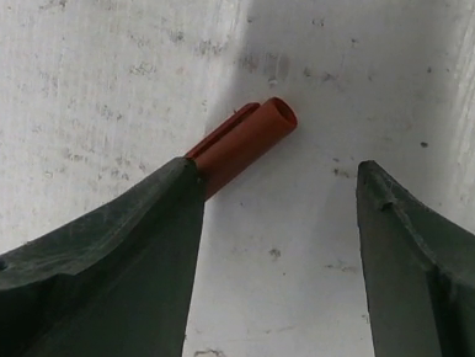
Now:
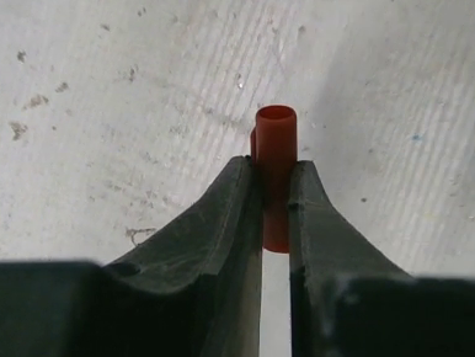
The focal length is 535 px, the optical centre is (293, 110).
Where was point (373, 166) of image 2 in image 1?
[434, 93]
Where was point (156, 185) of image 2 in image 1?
[127, 149]
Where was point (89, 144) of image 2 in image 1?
[28, 102]
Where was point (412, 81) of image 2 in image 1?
out of view
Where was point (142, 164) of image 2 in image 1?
[102, 122]
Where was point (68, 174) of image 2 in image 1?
[12, 144]
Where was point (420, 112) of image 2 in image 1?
out of view
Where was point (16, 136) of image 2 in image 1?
out of view
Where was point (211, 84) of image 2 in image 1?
out of view
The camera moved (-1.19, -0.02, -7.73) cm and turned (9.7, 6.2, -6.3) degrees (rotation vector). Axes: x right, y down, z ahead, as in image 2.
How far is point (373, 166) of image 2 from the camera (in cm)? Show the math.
In image 1: (434, 93)
Lens distortion: small
Corrected for the turn = (434, 93) rotated by (-9.7, -6.2, 6.3) degrees = (371, 196)
Parallax in y = 196 - 166 = 30 px
Pixels from centre = 196 - 110 = 86 px
Depth = (focal length × move down - pixels from centre × move ahead) / parallax = (535 × (-0.02) - 86 × (-7.73)) / 30 = (-10.7 - (-664.78)) / 30 = 654.08 / 30 = 21.8 cm
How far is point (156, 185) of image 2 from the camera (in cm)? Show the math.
In image 1: (127, 149)
Lens distortion: small
Corrected for the turn = (127, 149) rotated by (-9.7, -6.2, 6.3) degrees = (47, 222)
Parallax in x = 47 - 156 = -109 px
Pixels from centre = 47 - 293 = -246 px
Depth = (focal length × move right - pixels from centre × move ahead) / parallax = (535 × (-1.19) - (-246) × (-7.73)) / (-109) = (-636.65 - 1901.58) / (-109) = -2538.23 / (-109) = 23.3 cm
